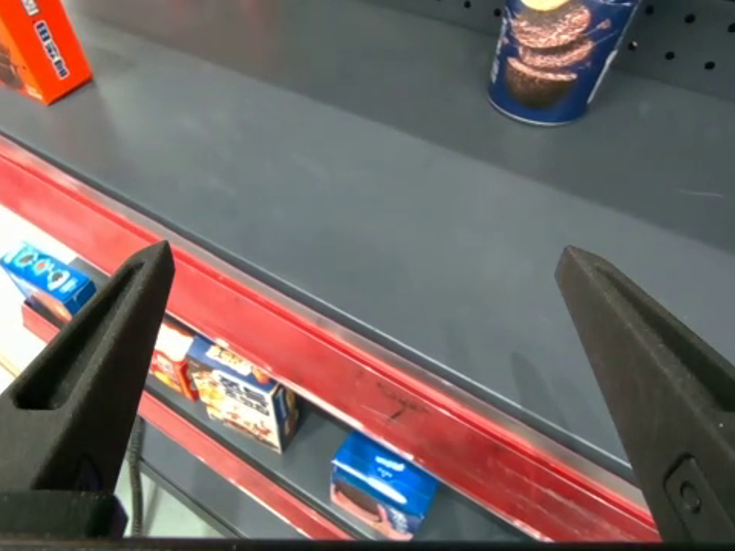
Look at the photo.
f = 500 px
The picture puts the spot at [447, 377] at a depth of 23.6 cm.
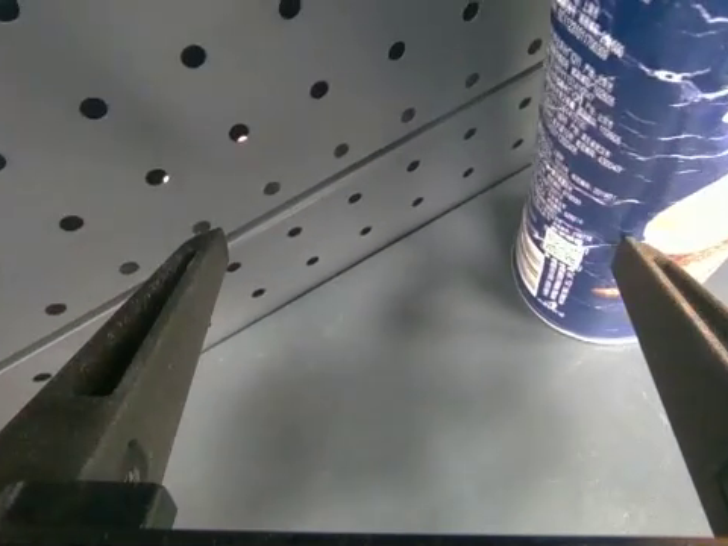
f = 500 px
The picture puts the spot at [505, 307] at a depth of 19.8 cm.
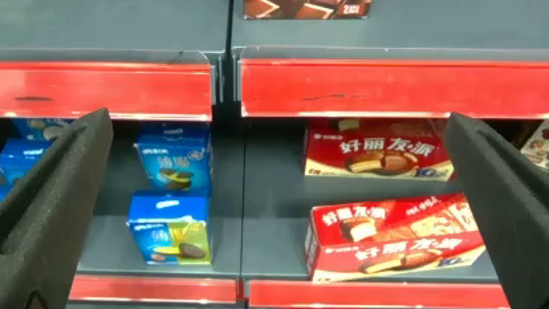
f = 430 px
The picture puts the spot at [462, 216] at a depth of 60.7 cm.
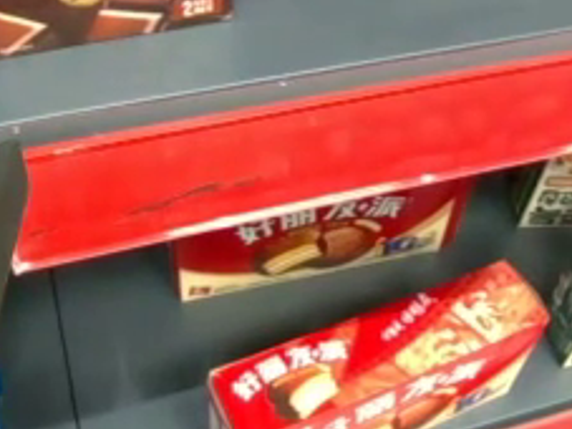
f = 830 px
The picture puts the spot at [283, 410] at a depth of 54.7 cm.
